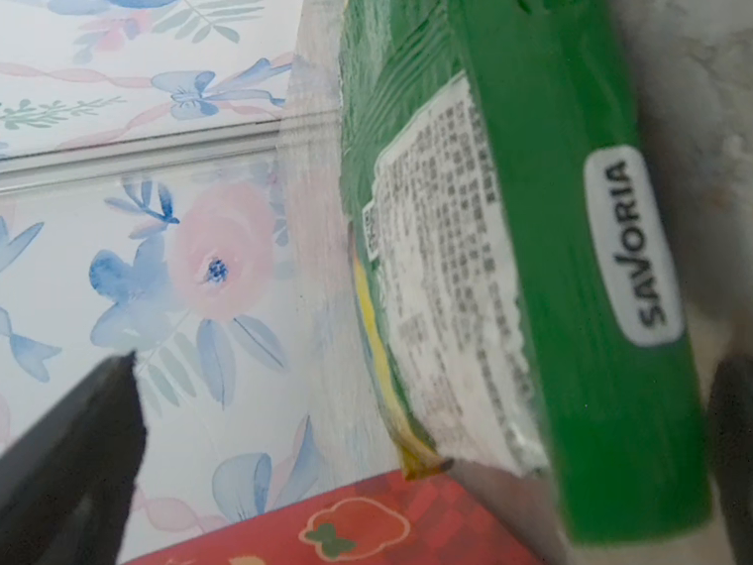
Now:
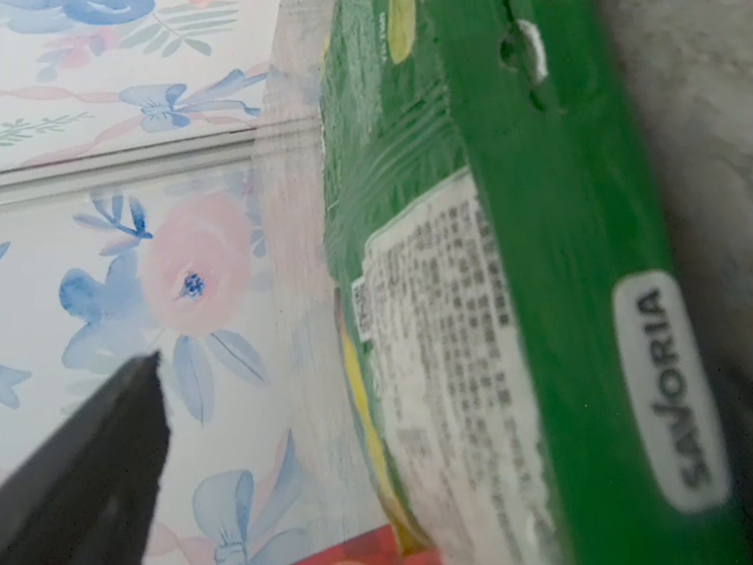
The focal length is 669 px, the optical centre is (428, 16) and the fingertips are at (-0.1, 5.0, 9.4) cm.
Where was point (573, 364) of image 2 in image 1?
[547, 226]
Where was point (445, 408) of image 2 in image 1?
[439, 287]
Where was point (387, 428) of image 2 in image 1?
[391, 331]
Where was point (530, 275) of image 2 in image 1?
[512, 152]
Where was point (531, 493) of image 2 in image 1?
[510, 343]
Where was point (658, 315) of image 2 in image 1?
[623, 182]
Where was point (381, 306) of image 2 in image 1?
[387, 215]
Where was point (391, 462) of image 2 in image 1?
[394, 366]
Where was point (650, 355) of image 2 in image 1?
[615, 215]
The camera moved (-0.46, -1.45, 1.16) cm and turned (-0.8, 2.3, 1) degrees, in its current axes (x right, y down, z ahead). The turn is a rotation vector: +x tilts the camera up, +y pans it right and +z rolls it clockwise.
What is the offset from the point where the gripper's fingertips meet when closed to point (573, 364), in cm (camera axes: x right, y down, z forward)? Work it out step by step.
In image 1: (547, 226)
Lens distortion: small
With the camera's turn undone = (547, 226) rotated by (0.8, -2.3, -1) degrees = (523, 213)
Shift in y = 213 - 364 = -151 px
Pixels from centre = 213 - 16 = 197 px
Depth = (focal length * move down - pixels from centre * move ahead) / shift = (669 * (-1.45) - 197 * 1.16) / (-151) = (-970.05 - 228.52) / (-151) = -1198.57 / (-151) = 7.9 cm
Right of the camera ≈ 1.7 cm
Down from the camera ≈ 3.9 cm
From the fingertips = (right, down, depth) - fingertips = (1.7, 3.9, 7.9) - (-0.1, 5.0, 9.4) = (1.8, -1.1, -1.5) cm
Between the fingers? maybe
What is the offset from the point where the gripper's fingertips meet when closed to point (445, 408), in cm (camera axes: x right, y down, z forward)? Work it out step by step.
In image 1: (439, 287)
Lens distortion: small
With the camera's turn undone = (439, 287) rotated by (0.8, -2.3, -1) degrees = (417, 276)
Shift in y = 276 - 408 = -132 px
Pixels from centre = 276 - 16 = 260 px
Depth = (focal length * move down - pixels from centre * move ahead) / shift = (669 * (-1.45) - 260 * 1.16) / (-132) = (-970.05 - 301.6) / (-132) = -1271.65 / (-132) = 9.6 cm
Right of the camera ≈ 0.3 cm
Down from the camera ≈ 5.3 cm
From the fingertips = (right, down, depth) - fingertips = (0.3, 5.3, 9.6) - (-0.1, 5.0, 9.4) = (0.4, 0.3, 0.2) cm
Between the fingers? yes
